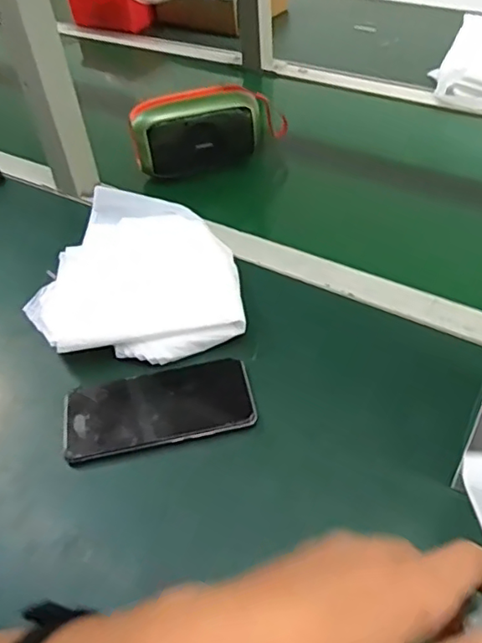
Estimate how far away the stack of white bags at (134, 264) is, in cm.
57.1
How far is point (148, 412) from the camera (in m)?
0.48
